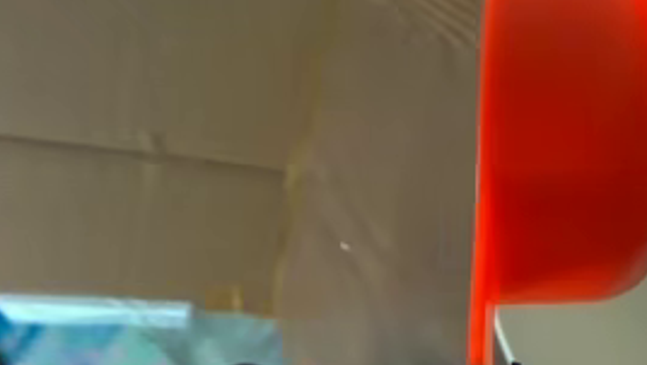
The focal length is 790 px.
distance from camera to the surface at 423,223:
60 cm
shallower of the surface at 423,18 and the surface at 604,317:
The surface at 604,317
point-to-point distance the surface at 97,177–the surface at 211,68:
19 cm
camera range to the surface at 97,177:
101 cm
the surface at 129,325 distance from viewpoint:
109 cm
